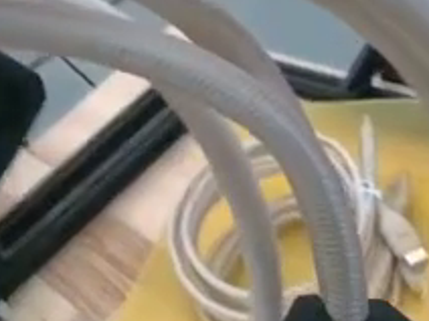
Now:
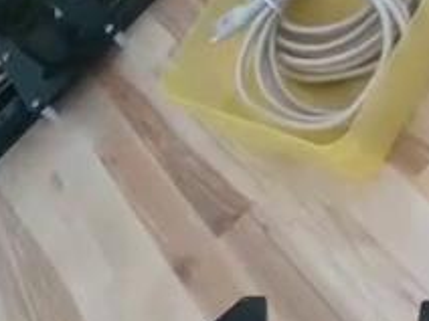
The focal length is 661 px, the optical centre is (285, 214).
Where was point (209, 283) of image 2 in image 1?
out of view
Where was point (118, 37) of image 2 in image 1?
out of view
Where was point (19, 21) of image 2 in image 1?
out of view
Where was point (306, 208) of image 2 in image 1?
out of view
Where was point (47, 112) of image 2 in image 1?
out of view
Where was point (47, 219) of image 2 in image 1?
out of view
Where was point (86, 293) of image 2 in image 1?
out of view
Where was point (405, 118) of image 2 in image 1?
out of view
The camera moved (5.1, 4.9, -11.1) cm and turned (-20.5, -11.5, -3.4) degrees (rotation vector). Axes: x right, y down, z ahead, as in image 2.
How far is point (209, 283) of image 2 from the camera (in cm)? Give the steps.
In image 1: out of view, so can't triangulate
Depth by eye: about 50.6 cm
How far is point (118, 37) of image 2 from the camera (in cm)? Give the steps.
In image 1: out of view, so can't triangulate
Depth by eye: about 68.7 cm
